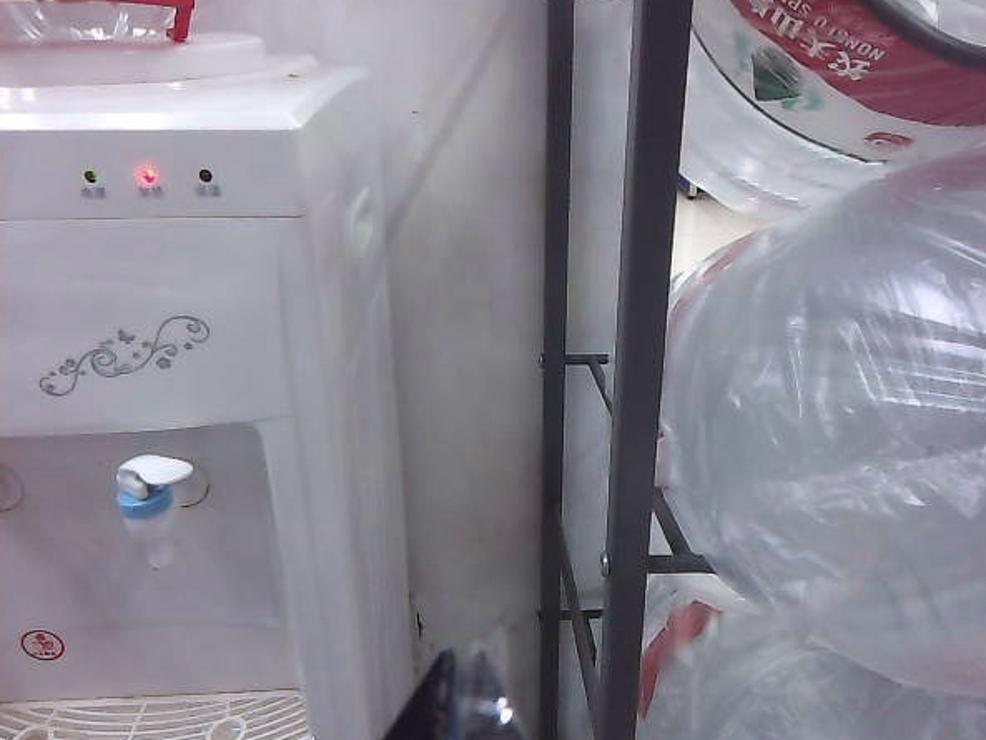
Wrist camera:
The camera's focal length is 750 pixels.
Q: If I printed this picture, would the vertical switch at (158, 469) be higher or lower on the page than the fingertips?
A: In the picture, the vertical switch at (158, 469) appears higher than the fingertips.
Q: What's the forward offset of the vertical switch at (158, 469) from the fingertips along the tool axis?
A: Roughly 22.4 cm.
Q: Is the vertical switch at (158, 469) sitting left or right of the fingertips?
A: Left, I think.
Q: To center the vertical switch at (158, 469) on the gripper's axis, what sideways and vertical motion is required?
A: Move the gripper 17.7 cm to the left and 15.8 cm down.
